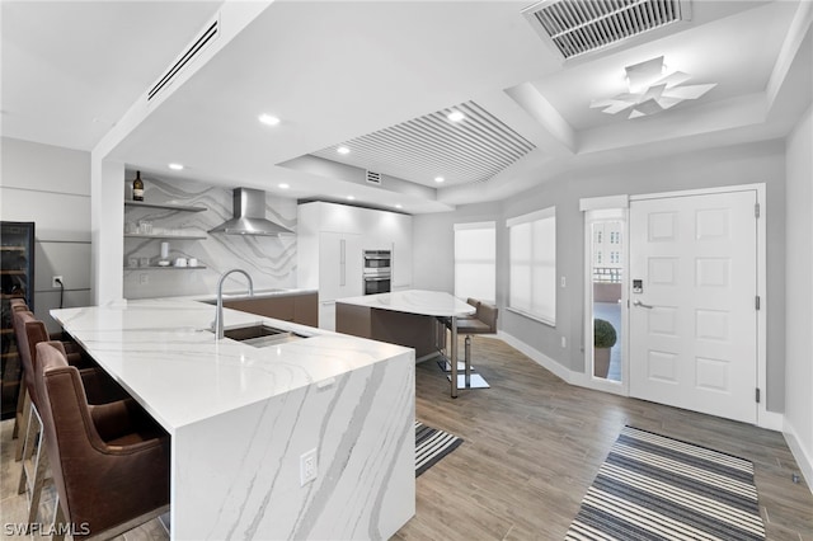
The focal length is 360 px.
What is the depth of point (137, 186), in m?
4.14
